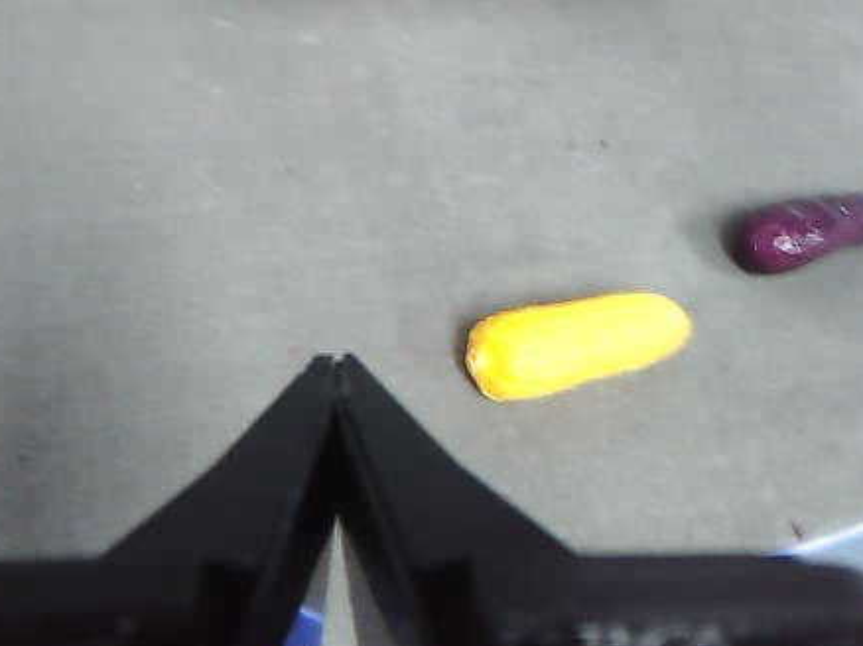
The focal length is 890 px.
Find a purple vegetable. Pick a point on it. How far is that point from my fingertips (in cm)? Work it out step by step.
Where the fingertips would meet: pixel (340, 419), depth ≈ 12.3 cm
Purple vegetable: pixel (789, 233), depth ≈ 52.6 cm
Forward = object depth - fingertip depth = 52.6 - 12.3 = 40.3 cm
Right of the fingertips ≈ 26.5 cm
Down from the fingertips ≈ -1.3 cm
Distance = √(forward² + right² + down²) = √(40.3² + 26.5² + (-1.3)²) = 48.2 cm
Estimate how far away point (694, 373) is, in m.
0.504
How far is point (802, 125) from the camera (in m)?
0.636
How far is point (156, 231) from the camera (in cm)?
46.9
